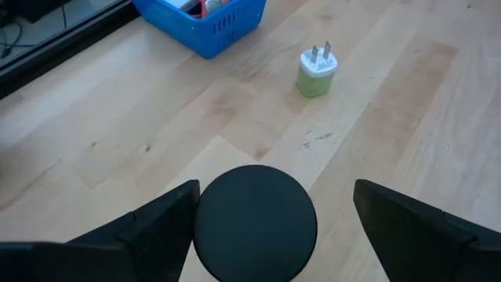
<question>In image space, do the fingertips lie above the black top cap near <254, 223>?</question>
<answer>Yes.</answer>
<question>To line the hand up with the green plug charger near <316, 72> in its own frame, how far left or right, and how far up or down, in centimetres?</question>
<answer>The gripper should go 4.6 centimetres to the right and 3.8 centimetres up.</answer>
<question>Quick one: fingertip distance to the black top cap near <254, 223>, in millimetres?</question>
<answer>It measures 25 millimetres.</answer>
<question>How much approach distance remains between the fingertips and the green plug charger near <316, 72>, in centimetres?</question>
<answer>I'd say 13.5 centimetres.</answer>
